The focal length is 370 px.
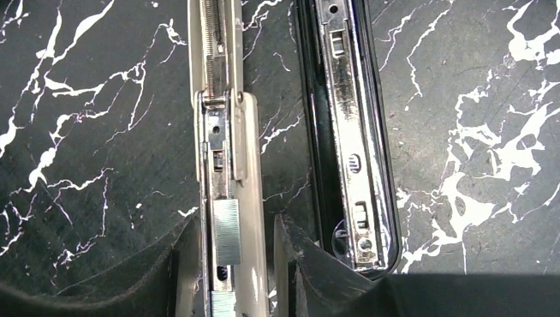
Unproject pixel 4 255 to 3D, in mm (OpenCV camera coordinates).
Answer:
(-185, 65, 232)

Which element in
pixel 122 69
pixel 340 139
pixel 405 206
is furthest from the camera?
pixel 122 69

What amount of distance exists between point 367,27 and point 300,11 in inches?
1.41

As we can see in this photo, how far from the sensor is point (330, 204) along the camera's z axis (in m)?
0.196

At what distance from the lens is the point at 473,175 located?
0.191 meters

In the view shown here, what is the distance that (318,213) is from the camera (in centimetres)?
19.9

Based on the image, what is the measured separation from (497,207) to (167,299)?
0.168 meters

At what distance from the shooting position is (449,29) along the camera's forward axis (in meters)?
0.194

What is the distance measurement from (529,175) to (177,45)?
0.646 feet

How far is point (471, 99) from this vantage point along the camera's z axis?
0.192 m

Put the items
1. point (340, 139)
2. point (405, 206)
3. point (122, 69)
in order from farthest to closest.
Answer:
1. point (122, 69)
2. point (405, 206)
3. point (340, 139)

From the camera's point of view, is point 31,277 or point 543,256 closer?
point 543,256

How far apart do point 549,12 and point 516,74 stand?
31mm

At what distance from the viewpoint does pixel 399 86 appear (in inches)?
7.75

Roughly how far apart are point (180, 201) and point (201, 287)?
0.169 feet

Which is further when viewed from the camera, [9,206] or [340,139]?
[9,206]

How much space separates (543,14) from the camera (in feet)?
0.616

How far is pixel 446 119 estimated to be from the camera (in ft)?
0.634

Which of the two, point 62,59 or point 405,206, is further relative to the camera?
point 62,59

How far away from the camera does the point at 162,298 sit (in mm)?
85

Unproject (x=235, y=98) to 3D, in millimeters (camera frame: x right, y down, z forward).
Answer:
(-22, -29, 181)

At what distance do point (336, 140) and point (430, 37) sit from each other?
3.02 inches

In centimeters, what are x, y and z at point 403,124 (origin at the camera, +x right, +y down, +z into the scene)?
(6.3, -1.7, 19.6)
